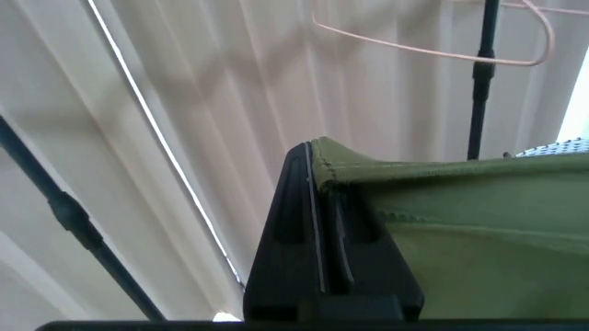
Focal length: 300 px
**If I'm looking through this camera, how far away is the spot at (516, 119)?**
Approximately 42.3 in.

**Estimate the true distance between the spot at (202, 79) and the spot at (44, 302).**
Approximately 30.1 in.

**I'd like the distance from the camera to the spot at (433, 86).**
Approximately 34.0 in.

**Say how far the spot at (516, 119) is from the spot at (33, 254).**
Approximately 59.7 in.

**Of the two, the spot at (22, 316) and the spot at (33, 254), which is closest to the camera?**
The spot at (33, 254).

